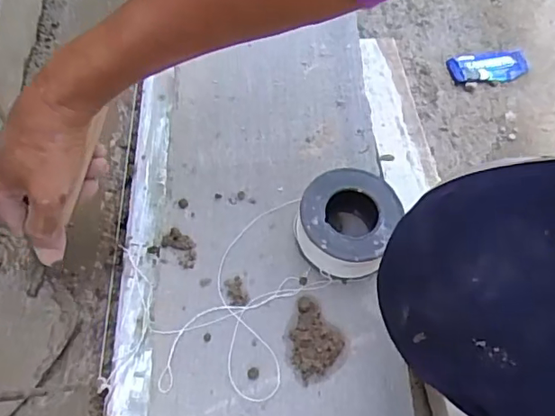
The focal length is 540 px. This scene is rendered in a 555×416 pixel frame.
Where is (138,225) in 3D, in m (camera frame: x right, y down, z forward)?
(-0.127, 0.016, 0.492)

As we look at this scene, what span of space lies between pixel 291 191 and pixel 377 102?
19.2cm

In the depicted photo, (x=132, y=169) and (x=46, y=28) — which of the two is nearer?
(x=132, y=169)

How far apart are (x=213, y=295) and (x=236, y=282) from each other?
0.072ft

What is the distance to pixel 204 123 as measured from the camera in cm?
51.6

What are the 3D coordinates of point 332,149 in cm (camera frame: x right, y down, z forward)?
(5.3, -5.6, 51.0)

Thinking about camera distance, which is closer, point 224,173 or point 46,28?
point 224,173

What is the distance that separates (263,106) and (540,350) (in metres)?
0.366

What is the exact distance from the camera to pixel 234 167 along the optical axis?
1.623 feet

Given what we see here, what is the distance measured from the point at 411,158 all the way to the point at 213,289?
0.878 feet

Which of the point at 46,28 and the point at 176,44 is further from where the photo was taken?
the point at 46,28

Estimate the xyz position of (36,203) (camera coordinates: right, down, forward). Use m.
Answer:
(-0.171, -0.004, 0.382)

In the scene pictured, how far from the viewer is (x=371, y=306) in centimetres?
43.9

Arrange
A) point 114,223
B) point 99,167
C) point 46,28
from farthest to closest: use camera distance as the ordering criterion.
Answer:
point 46,28 → point 114,223 → point 99,167

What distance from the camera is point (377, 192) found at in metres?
0.443

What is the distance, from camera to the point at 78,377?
1.441ft

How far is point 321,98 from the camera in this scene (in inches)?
21.24

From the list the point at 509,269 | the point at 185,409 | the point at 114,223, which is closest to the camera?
the point at 509,269

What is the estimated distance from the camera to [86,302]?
0.475 m

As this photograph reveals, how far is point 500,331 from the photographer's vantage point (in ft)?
0.760

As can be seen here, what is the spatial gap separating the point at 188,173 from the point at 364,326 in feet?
0.677

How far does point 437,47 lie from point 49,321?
570mm

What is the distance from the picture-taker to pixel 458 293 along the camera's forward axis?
242 millimetres
